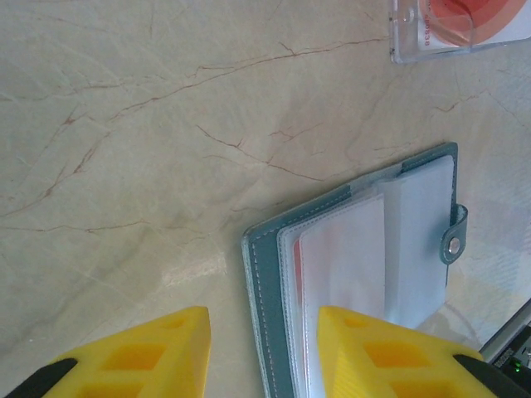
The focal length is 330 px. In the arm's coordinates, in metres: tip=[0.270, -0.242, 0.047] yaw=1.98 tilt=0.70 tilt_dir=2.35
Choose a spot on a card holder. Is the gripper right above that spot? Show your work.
Card holder: pixel (277, 348)
Where the gripper would land: (211, 285)
Gap right in the image ~ 0.023 m
Gap up in the image ~ -0.032 m
Image right, in the arm's axes = (cos(yaw), sin(yaw)) = (cos(1.98), sin(1.98)) = (-0.398, 0.917)
Image up, in the arm's axes = (-sin(yaw), cos(yaw)) = (-0.917, -0.398)
Move = gap right * image right + gap up * image up = 0.023 * (-0.398, 0.917) + (-0.032) * (-0.917, -0.398) = (0.020, 0.034) m
New position = tip + move = (0.270, -0.242) + (0.020, 0.034) = (0.290, -0.208) m
Length of the move = sqrt(0.020**2 + 0.034**2) = 0.039 m
Lined up (within 0.02 m)? 0.039 >= 0.02, so no
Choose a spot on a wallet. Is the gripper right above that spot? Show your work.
Wallet: pixel (369, 248)
Where the gripper would land: (211, 285)
Gap right in the image ~ 0.071 m
Gap up in the image ~ 0.001 m
Image right, in the arm's axes = (cos(yaw), sin(yaw)) = (cos(1.98), sin(1.98)) = (-0.398, 0.917)
Image up, in the arm's axes = (-sin(yaw), cos(yaw)) = (-0.917, -0.398)
Move = gap right * image right + gap up * image up = 0.071 * (-0.398, 0.917) + 0.001 * (-0.917, -0.398) = (-0.029, 0.065) m
New position = tip + move = (0.270, -0.242) + (-0.029, 0.065) = (0.241, -0.177) m
Length of the move = sqrt((-0.029)**2 + 0.065**2) = 0.071 m
Lined up (within 0.02 m)? 0.071 >= 0.02, so no
